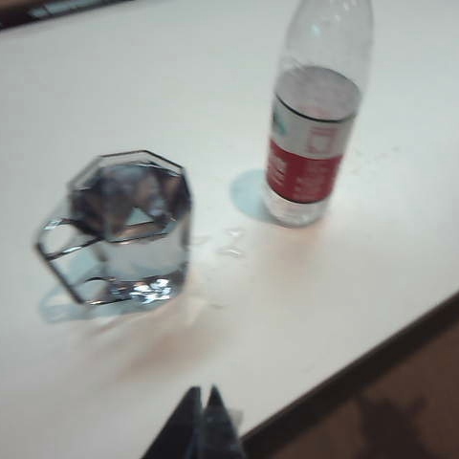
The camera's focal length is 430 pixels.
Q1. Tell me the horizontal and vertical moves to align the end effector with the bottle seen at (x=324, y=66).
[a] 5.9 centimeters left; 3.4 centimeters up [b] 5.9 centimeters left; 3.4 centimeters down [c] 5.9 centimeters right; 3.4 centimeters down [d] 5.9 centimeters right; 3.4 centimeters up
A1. d

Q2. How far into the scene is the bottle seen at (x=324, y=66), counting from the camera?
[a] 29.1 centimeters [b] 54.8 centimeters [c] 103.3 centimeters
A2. a

